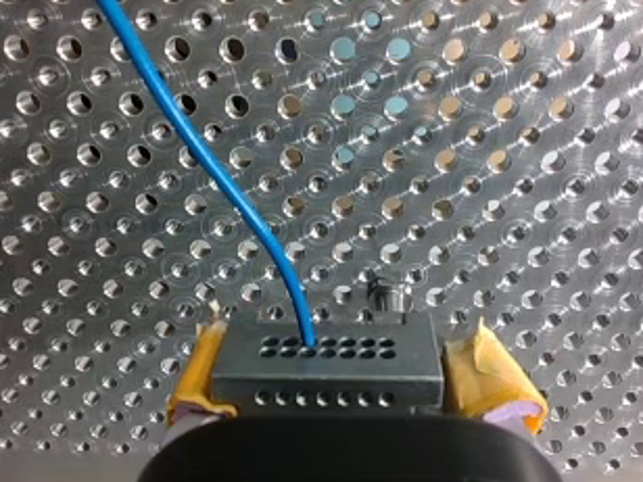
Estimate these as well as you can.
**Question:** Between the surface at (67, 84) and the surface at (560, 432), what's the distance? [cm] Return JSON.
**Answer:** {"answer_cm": 26.2}

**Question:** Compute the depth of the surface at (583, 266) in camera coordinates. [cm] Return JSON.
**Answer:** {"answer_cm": 25.7}

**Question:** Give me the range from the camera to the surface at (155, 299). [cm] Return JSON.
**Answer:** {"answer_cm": 27.9}

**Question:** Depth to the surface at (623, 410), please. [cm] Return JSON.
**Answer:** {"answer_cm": 28.5}

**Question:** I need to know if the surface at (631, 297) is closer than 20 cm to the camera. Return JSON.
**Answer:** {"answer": false}

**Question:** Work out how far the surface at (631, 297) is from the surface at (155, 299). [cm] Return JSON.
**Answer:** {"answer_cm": 20.5}

